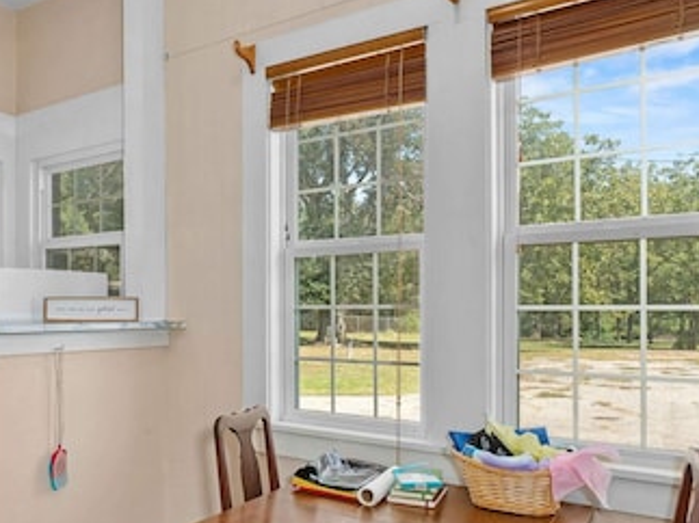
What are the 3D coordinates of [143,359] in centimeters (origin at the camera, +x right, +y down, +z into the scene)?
(-96, 46, 282)

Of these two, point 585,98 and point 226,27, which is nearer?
point 585,98

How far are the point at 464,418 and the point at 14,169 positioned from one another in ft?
9.62

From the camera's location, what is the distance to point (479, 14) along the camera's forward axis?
2.37 m

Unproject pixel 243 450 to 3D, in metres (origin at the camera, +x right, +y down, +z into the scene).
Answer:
(-0.36, 0.64, 2.08)

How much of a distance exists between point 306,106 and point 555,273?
44.5 inches

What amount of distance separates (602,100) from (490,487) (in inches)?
50.7

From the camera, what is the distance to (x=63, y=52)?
3.45 meters

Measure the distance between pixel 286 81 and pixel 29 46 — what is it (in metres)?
1.94

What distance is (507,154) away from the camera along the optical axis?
2.38m

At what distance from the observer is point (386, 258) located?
8.41 ft

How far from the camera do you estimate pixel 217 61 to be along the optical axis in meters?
2.89

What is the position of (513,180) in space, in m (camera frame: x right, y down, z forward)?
(0.54, -0.27, 2.37)

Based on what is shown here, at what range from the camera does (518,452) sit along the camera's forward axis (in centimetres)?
201

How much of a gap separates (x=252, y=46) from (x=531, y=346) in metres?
1.65

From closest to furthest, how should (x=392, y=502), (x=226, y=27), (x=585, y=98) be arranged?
(x=392, y=502) → (x=585, y=98) → (x=226, y=27)

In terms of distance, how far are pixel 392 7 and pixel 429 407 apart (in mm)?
1476

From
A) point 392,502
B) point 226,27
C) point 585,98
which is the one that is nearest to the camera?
point 392,502

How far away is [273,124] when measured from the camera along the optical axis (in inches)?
106

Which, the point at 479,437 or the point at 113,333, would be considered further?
the point at 113,333

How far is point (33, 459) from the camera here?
225 cm

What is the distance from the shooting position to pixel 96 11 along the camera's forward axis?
3356 mm

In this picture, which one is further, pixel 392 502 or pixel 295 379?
pixel 295 379
